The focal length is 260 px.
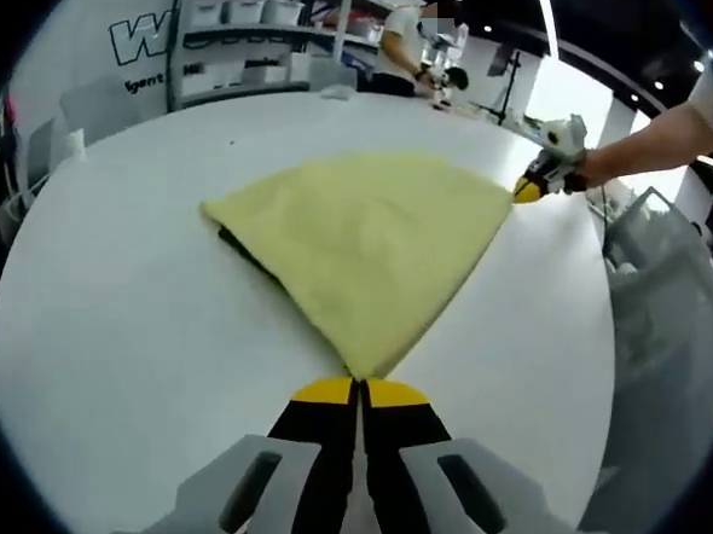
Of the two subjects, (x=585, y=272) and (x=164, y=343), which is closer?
(x=164, y=343)

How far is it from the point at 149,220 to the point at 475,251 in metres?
0.318

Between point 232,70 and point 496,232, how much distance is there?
2.389 meters

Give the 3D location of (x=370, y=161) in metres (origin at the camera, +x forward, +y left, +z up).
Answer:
(0.328, -0.018, 0.143)

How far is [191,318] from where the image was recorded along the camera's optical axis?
0.132 metres

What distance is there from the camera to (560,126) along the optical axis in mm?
258

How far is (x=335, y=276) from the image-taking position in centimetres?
16.5

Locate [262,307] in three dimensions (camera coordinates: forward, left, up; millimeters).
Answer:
(149, 57, -25)

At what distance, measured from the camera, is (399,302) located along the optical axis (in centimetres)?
16.0

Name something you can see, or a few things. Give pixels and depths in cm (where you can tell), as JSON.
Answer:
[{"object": "person", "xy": [403, 52], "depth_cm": 108.9}, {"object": "round white table", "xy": [119, 336]}, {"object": "pale yellow garment", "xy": [360, 234], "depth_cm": 20.0}]

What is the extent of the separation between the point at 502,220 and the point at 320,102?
0.723m

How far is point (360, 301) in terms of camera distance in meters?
0.155

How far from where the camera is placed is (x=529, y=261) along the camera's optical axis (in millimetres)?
232

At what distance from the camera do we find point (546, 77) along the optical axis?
3026mm

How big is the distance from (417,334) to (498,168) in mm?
501

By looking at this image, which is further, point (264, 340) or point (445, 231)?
point (445, 231)

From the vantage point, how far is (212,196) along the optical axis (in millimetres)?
228

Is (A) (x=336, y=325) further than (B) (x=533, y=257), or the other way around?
(B) (x=533, y=257)
